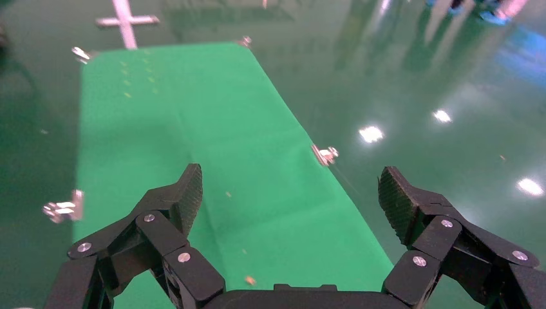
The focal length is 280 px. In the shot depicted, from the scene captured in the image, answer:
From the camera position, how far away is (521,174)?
747 millimetres

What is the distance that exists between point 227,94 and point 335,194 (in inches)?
18.83

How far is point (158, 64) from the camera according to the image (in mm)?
987

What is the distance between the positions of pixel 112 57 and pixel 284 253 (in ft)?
3.055

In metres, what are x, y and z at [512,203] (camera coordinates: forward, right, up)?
(0.682, 0.583, -0.112)

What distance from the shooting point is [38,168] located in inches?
26.48

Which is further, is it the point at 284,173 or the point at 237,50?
the point at 237,50

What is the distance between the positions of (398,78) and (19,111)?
1216 mm

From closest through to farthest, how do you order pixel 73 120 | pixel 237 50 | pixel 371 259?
pixel 371 259 < pixel 73 120 < pixel 237 50

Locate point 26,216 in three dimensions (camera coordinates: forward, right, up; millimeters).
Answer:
(588, -526, -125)

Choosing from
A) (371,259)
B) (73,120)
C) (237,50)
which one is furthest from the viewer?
(237,50)

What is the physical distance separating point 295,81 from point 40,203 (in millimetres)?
777

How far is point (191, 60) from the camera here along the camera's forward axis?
1.015m

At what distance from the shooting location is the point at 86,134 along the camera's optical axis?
0.753 metres

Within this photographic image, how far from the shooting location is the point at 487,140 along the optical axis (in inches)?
32.57

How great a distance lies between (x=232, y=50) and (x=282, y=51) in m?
0.191

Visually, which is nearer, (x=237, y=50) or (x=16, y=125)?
(x=16, y=125)

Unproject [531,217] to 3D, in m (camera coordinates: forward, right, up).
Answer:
(0.660, 0.609, -0.143)

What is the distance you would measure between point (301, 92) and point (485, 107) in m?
0.621

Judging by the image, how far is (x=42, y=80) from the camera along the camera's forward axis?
897 millimetres

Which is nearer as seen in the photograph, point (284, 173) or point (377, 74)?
point (284, 173)

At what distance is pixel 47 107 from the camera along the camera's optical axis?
814mm

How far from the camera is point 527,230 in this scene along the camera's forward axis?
0.639m
